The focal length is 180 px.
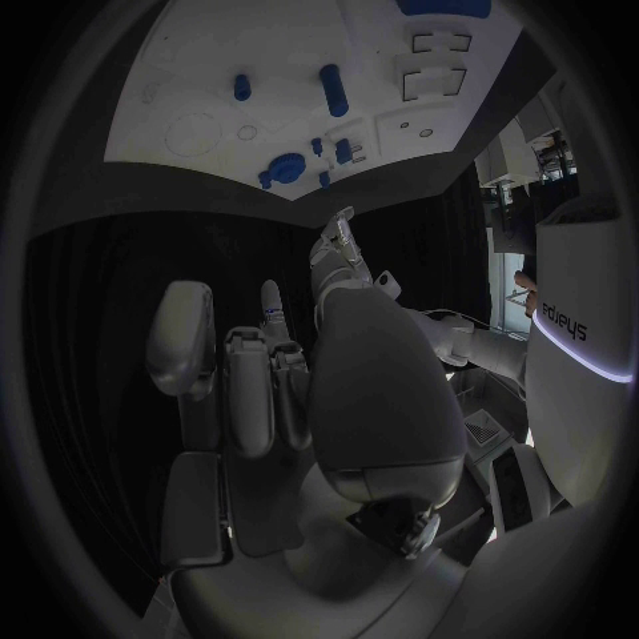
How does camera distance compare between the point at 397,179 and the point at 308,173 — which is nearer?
the point at 308,173

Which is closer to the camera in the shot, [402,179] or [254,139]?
[254,139]

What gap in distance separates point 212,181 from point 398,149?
0.33m

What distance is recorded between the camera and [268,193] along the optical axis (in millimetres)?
348

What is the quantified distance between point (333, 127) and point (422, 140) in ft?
0.53

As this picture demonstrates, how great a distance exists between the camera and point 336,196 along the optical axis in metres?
0.47

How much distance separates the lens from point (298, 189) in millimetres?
362

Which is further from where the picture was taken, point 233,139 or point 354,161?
point 354,161

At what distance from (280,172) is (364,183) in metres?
0.26

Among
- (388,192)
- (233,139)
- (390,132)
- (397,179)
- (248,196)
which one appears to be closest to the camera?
(233,139)

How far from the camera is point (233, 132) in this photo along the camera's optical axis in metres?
0.15

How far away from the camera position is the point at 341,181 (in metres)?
0.38

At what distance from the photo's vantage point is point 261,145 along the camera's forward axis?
190mm

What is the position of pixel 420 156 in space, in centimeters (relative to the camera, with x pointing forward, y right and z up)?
(27.6, 22.0, 27.1)

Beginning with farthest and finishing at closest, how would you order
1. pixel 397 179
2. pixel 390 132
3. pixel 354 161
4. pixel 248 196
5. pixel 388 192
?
pixel 388 192 > pixel 397 179 > pixel 248 196 > pixel 354 161 > pixel 390 132

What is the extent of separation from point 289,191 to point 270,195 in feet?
0.14

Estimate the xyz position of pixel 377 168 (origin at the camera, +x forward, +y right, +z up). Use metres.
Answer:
(0.331, 0.139, 0.267)

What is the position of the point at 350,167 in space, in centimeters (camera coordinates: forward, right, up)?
(30.4, 7.2, 24.2)

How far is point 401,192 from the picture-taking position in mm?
505

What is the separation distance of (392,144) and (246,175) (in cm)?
24.5

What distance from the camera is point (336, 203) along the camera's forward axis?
52.5 cm

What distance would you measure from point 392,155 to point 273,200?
27.7 cm

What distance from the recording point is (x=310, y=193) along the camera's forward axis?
1.351 feet
